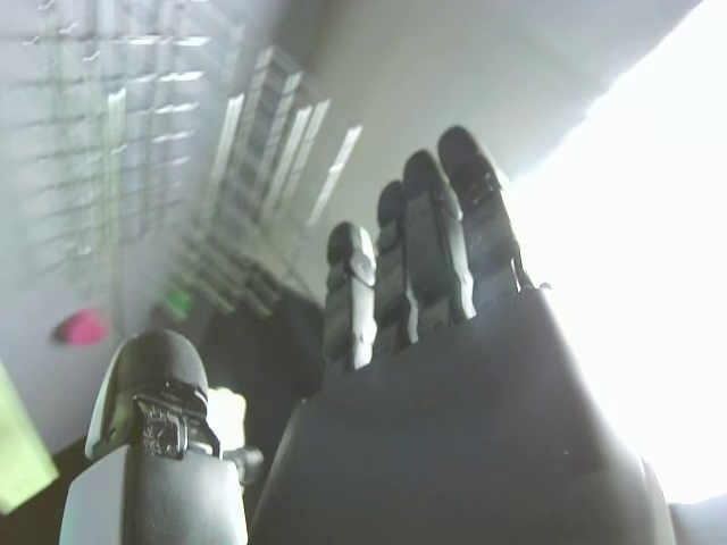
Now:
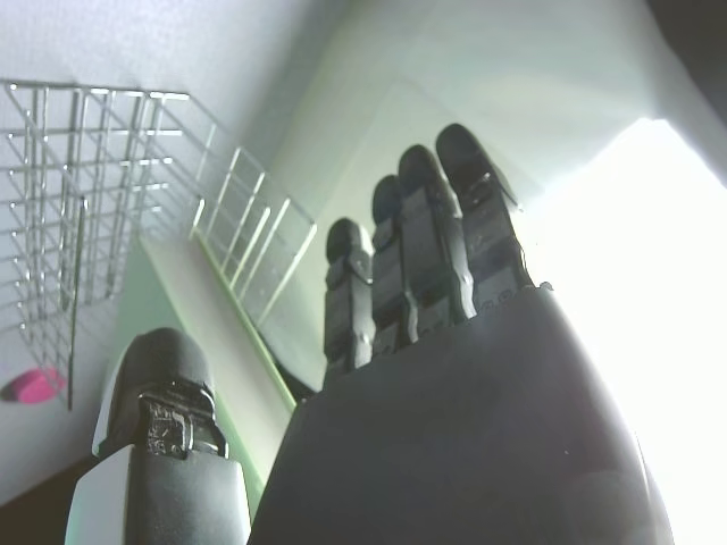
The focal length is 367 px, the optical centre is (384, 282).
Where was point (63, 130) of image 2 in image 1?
[84, 36]
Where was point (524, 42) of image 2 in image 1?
out of view
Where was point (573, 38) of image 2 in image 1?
out of view
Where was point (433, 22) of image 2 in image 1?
out of view
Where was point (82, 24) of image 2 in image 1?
out of view
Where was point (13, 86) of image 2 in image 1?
out of view
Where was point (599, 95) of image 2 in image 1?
out of view
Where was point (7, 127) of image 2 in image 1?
[27, 32]
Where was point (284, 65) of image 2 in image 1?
out of view
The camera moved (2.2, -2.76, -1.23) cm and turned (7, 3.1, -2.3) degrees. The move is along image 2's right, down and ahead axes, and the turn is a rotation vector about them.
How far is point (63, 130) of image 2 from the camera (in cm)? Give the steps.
Same point in image 1: (84, 36)
Lens distortion: too large to triangulate
Depth by eye ≈ 22.1 cm
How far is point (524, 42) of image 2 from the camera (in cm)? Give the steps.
Same point in image 1: out of view, so can't triangulate
Depth by eye ≈ 31.7 cm
